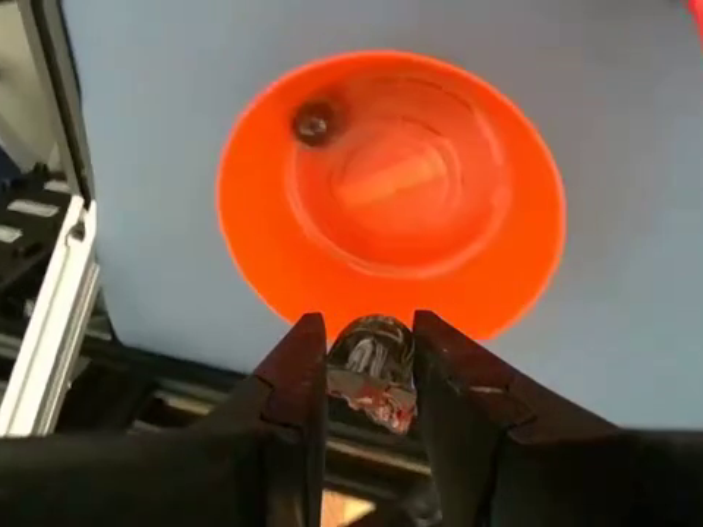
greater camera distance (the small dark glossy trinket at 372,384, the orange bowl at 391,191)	the orange bowl
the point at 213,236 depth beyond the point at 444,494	15.0 centimeters
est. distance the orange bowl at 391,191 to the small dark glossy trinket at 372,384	11.6 centimeters
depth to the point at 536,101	17.3 centimeters
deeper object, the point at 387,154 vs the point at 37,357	the point at 37,357
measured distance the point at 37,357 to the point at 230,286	10.4 centimeters
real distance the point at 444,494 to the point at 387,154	13.7 centimeters
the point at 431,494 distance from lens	24.0 centimeters
